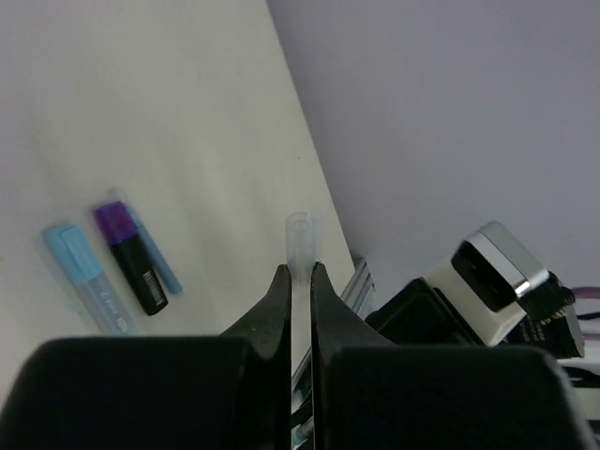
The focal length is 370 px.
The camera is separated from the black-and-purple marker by 312 millimetres.
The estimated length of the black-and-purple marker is 104 millimetres.
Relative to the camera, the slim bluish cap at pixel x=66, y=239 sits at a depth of 272 millimetres.
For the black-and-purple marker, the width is 25 millimetres.
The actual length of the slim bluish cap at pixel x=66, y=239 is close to 48 millimetres.
